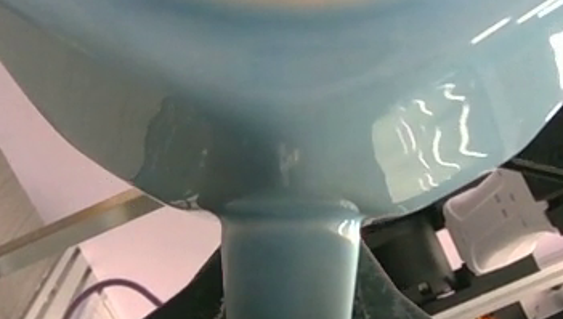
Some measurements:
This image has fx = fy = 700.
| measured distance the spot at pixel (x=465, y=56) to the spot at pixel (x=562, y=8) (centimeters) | 1.3 |
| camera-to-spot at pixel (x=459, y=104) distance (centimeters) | 7.8 |
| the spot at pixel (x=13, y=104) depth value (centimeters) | 81.8 |
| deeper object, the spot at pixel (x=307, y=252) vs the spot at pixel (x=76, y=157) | spot at pixel (x=76, y=157) |
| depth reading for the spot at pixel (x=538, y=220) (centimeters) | 42.8 |
